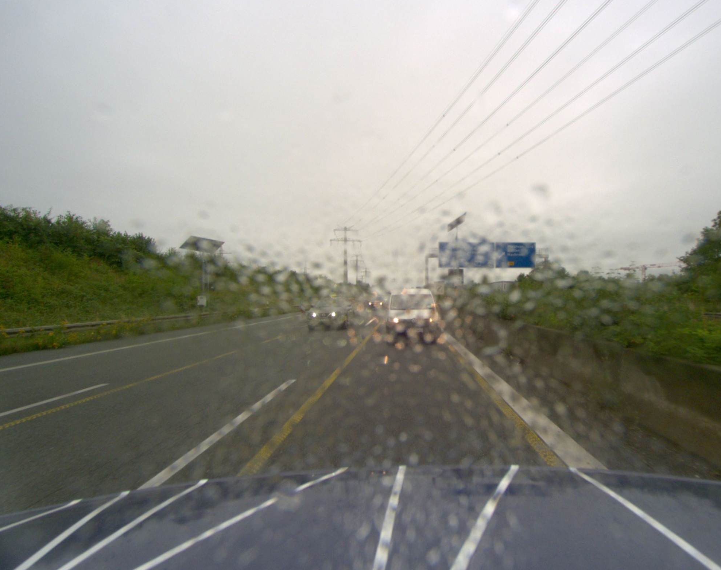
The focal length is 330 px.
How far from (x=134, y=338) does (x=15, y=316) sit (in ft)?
16.3

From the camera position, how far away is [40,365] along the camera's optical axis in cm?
1038

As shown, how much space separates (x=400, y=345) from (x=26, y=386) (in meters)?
8.72

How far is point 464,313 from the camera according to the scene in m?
14.7

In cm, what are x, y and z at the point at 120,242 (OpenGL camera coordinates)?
(-1804, 316, -2846)

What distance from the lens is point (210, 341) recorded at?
563 inches

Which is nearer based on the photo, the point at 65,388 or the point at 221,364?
the point at 65,388

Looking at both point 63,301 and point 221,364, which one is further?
point 63,301

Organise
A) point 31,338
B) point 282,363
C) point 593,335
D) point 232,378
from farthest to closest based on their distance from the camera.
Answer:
point 31,338 > point 282,363 > point 232,378 > point 593,335

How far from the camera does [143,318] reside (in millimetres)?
19187

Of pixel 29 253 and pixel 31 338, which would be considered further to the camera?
pixel 29 253

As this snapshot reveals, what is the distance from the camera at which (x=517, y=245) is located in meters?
52.2

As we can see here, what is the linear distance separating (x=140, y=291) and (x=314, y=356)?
19.9 metres

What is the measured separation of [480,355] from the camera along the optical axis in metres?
8.42

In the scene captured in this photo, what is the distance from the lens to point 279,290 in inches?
2097

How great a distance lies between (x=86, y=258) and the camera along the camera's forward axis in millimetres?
24621

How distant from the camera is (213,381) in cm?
726

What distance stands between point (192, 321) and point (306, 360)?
15300mm

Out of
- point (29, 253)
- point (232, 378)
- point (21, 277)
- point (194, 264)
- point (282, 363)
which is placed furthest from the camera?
point (194, 264)

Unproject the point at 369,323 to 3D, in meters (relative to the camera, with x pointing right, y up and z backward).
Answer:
(0.71, -2.34, -20.25)

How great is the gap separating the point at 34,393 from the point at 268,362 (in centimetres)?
422

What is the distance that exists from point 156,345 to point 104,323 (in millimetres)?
6035

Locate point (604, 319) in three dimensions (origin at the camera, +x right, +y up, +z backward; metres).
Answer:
(3.69, -0.51, -4.52)
